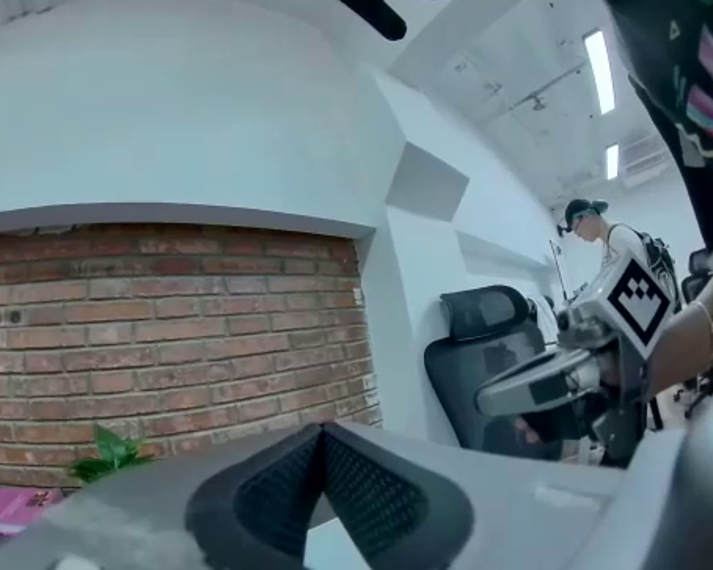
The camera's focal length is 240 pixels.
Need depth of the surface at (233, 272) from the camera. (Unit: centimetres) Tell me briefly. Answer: About 61.2 cm from the camera.
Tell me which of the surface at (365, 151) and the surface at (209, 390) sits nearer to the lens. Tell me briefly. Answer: That would be the surface at (209, 390).
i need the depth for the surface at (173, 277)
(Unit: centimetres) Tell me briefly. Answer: 50.8 cm.
